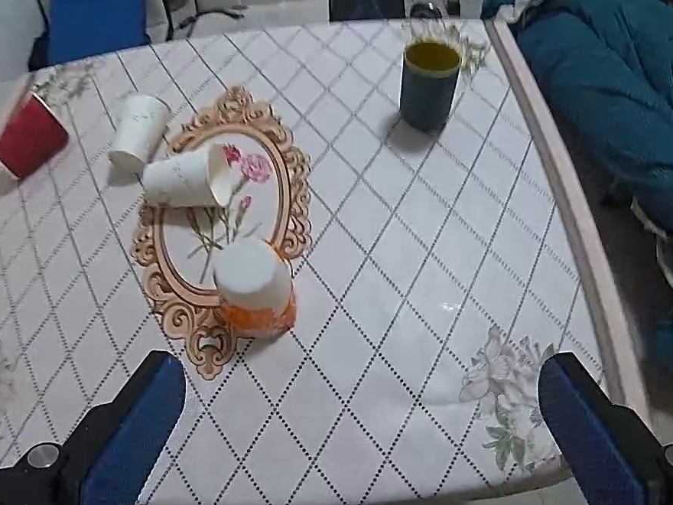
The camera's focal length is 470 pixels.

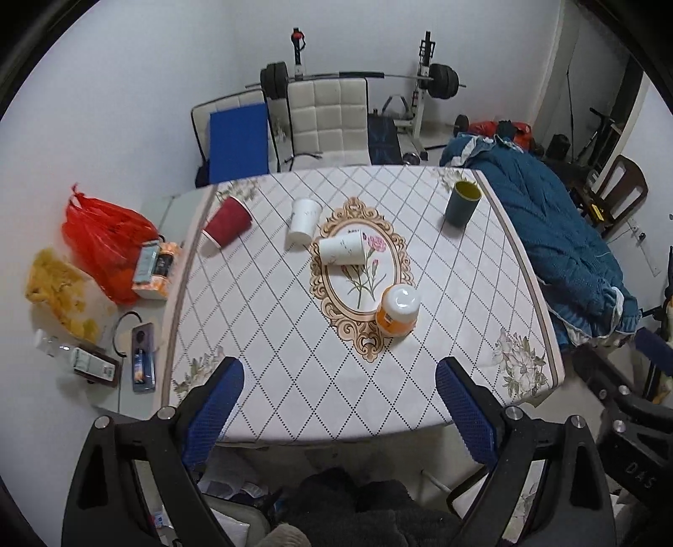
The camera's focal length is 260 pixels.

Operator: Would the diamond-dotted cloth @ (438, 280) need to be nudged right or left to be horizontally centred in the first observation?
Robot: Left.
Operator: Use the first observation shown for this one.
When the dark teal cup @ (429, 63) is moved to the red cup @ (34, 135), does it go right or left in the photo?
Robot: Left.
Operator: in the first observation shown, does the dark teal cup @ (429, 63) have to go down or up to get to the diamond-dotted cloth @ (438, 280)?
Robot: Down.
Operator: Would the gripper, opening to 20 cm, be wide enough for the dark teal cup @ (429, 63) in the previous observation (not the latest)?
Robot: Yes.
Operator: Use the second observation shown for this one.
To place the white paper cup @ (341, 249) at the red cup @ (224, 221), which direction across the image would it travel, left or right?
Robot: Left.
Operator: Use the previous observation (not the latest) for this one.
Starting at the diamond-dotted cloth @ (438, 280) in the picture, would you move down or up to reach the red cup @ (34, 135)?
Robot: Up.
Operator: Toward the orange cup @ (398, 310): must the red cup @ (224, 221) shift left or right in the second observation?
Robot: Right.
